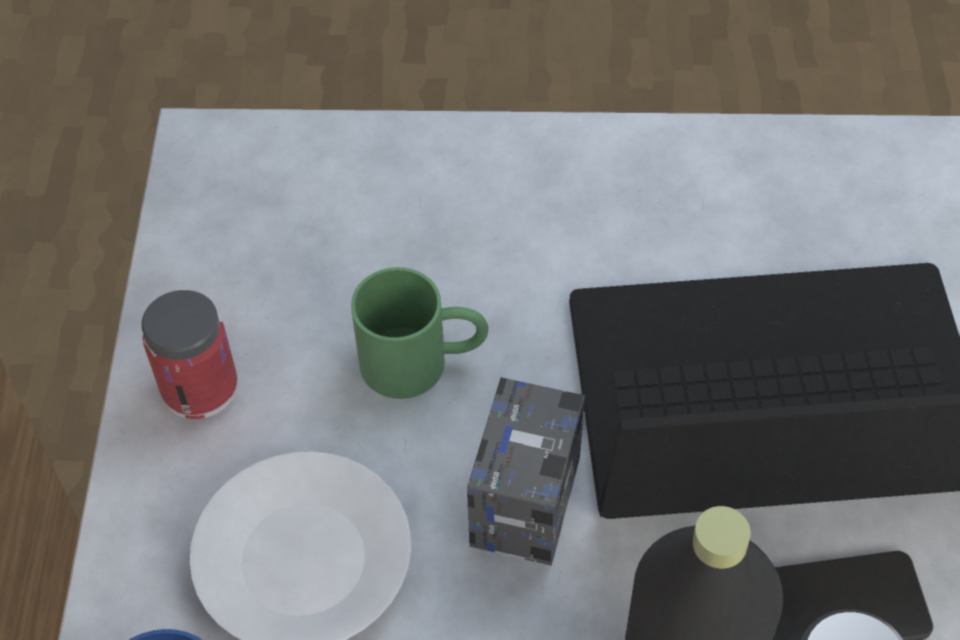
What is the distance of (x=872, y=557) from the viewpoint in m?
1.174

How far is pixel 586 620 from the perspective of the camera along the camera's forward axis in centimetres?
115.8

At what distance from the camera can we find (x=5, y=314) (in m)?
2.489

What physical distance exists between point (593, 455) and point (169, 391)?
33.8 cm

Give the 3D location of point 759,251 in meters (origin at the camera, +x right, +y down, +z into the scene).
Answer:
(0.243, -0.059, 1.351)

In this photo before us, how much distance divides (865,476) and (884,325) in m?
0.181

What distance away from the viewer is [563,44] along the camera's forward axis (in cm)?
281.3

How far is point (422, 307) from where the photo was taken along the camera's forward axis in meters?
1.272

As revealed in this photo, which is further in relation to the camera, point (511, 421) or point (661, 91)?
point (661, 91)

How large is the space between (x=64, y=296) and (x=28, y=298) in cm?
5.8

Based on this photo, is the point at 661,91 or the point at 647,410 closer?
the point at 647,410

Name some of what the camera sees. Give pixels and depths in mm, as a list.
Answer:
- plate (300, 549): 1190 mm
- laptop (767, 366): 1268 mm

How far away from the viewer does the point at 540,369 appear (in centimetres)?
128.5

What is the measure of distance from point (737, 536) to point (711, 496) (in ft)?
1.059

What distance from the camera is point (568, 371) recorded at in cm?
128.3

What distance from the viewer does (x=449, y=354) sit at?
1295mm

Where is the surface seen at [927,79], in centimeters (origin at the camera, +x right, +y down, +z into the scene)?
(79.0, -42.5, 275.1)

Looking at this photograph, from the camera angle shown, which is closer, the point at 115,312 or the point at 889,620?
the point at 889,620
